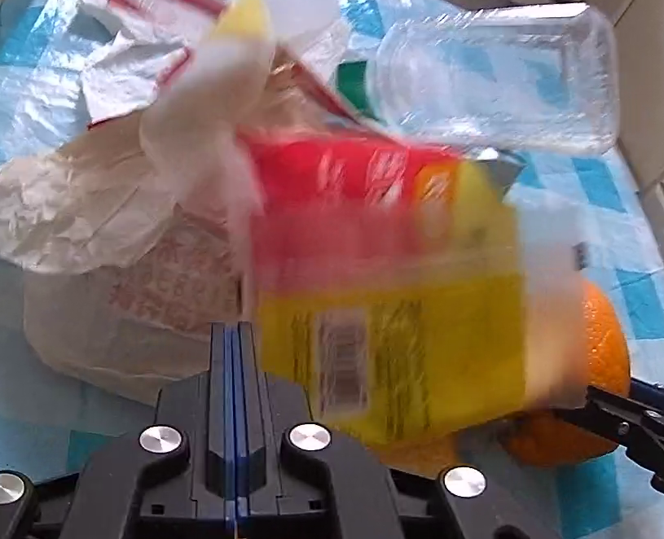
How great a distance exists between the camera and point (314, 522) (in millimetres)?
71

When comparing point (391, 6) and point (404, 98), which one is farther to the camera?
point (391, 6)

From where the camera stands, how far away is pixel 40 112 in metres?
0.195

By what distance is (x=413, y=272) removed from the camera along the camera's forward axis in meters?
0.144

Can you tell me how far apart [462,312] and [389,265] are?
0.093 ft

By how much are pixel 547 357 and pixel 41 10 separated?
1.001 feet

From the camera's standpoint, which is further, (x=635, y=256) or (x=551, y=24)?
(x=635, y=256)

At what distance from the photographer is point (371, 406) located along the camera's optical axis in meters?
0.139

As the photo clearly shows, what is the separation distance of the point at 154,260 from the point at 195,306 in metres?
0.019

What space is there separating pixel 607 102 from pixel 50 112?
241 millimetres

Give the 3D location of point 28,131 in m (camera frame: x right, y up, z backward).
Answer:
(-0.134, 0.061, -0.188)

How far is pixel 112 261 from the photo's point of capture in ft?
0.449

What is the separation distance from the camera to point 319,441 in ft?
0.267

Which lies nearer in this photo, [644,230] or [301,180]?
[301,180]

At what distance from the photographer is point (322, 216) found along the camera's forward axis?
0.137 m

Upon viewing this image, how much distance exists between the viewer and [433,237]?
14.8 cm

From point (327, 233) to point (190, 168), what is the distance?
41 mm

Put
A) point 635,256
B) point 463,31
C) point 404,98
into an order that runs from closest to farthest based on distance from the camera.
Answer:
point 463,31 → point 404,98 → point 635,256

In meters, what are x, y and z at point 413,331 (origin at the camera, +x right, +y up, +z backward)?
(0.024, -0.018, -0.143)

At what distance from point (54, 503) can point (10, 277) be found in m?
0.123

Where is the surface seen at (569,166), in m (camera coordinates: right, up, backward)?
(0.195, 0.075, -0.367)

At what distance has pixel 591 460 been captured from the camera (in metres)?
0.236

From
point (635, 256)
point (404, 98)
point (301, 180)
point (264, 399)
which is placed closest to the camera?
point (264, 399)
